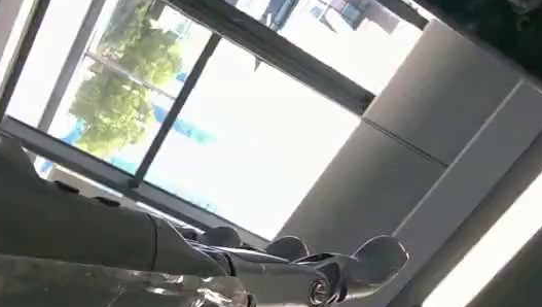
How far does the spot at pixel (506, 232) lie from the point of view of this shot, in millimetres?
That's 1611 mm.

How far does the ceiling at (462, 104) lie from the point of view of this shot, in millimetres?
That's 2157 mm.

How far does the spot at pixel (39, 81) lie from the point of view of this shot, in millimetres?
That's 2480 mm.

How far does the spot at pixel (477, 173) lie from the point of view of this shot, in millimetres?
That's 2193 mm.

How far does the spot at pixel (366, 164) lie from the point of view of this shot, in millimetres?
That's 2417 mm.

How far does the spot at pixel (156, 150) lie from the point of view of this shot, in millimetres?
That's 2584 mm.

